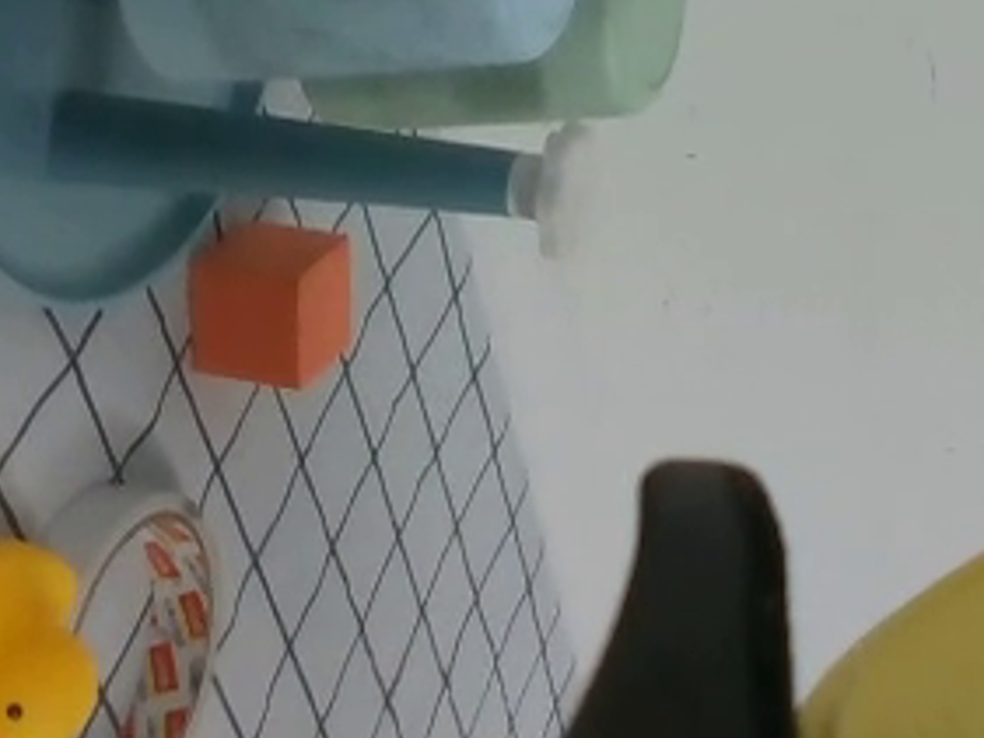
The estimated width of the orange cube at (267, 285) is 46 mm.
